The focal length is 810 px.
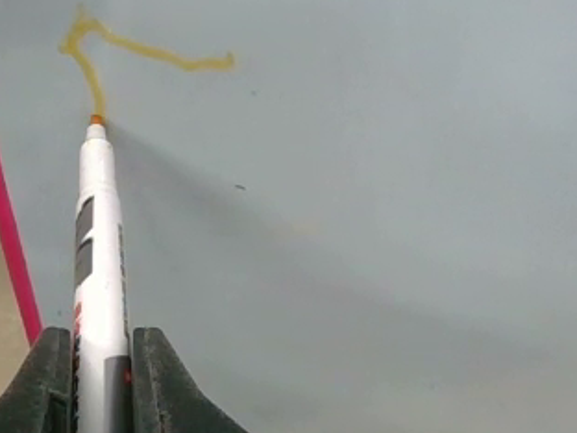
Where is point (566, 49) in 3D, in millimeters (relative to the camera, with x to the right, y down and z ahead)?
(61, -38, 203)

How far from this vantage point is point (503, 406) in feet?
0.968

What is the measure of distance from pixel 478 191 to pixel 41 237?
0.396 feet

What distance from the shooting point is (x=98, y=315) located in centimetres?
14.0

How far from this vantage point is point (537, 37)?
200 mm

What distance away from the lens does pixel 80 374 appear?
4.90 inches

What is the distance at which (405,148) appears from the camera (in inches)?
8.54

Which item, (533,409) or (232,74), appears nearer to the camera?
(232,74)

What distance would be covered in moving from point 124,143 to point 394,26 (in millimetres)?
71

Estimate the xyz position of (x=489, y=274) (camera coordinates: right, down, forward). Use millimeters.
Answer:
(56, 17, 251)

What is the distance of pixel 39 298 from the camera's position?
24.2cm

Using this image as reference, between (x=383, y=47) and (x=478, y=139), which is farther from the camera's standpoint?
(x=478, y=139)

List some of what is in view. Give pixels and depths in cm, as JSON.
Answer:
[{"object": "thin yellow-orange stroke", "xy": [156, 58], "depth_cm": 19.2}, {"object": "white marker", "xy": [100, 250], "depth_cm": 15.7}]

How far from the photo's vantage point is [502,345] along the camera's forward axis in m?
0.273

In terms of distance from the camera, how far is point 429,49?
199 mm

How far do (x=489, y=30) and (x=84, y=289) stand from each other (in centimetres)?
11.0

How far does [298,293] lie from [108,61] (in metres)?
0.096
